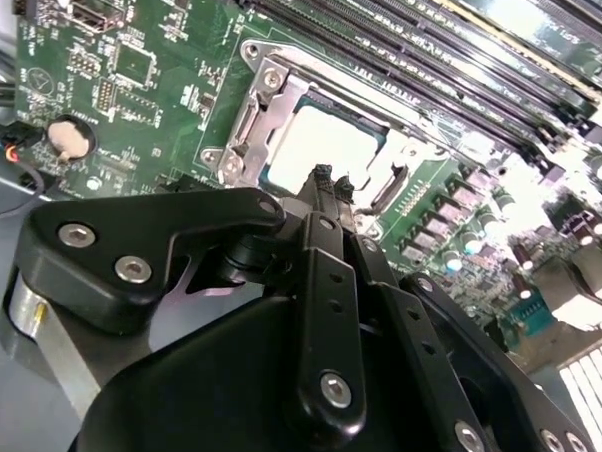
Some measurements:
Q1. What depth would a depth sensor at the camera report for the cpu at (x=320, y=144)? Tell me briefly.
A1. Around 17.8 cm.

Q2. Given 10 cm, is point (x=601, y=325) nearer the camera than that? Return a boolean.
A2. false

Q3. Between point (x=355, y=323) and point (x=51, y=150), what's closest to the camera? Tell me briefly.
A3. Looks like point (x=355, y=323).

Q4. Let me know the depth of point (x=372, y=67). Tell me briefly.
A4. I'd estimate 16.1 cm.

